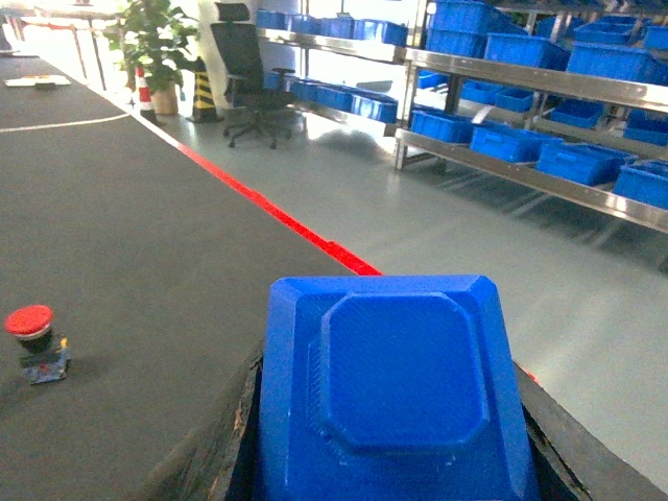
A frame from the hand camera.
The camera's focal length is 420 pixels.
camera range to pixel x=130, y=331: 51.3 centimetres
estimated depth of pixel x=374, y=375: 6.5 centimetres
pixel x=41, y=208 depth value: 78.4 centimetres
pixel x=54, y=82 to pixel x=463, y=338 depth separation: 154.7 centimetres
farther target (pixel x=48, y=205, pixel x=280, y=302): pixel x=48, y=205
pixel x=48, y=205 ↔ pixel x=54, y=82 distance: 113.9 centimetres
